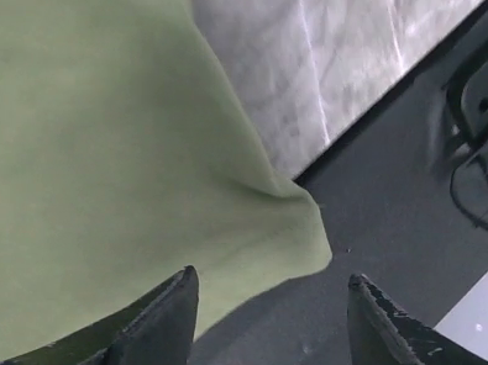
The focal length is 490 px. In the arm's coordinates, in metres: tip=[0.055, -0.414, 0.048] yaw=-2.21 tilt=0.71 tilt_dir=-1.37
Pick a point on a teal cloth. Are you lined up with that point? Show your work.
Teal cloth: at (83, 160)
Spot straight below the gripper: (230, 245)
Offset right in the image ≈ -0.044 m
Offset up in the image ≈ 0.036 m
Image right, in the arm's axes = (cos(yaw), sin(yaw)) = (cos(-2.21), sin(-2.21)) = (-0.597, -0.803)
Image up, in the arm's axes = (-sin(yaw), cos(yaw)) = (0.803, -0.597)
Move = offset right × image right + offset up × image up = -0.044 × (-0.597, -0.803) + 0.036 × (0.803, -0.597) = (0.055, 0.014) m
New position = tip + move = (0.055, -0.414) + (0.055, 0.014) = (0.110, -0.400) m
Length of the move = √(0.055² + 0.014²) = 0.057 m
Lined up (within 0.02 m)? 0.057 ≥ 0.02, so no
